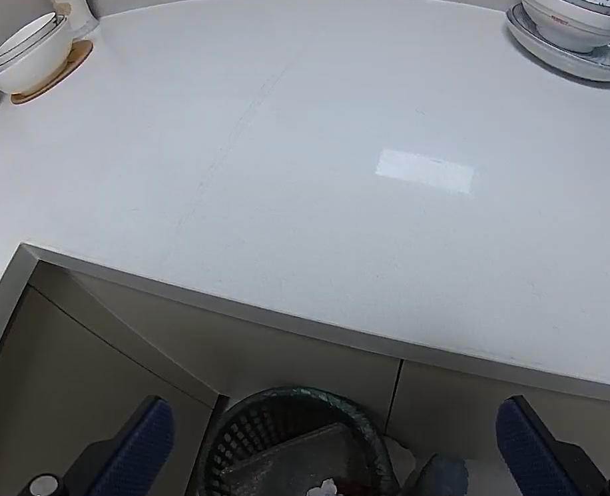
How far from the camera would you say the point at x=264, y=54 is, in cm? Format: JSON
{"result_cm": 49}

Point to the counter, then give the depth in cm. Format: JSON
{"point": [329, 135], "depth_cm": 38}

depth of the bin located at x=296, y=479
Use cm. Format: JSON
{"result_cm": 66}

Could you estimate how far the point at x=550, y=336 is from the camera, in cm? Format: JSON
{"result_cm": 25}

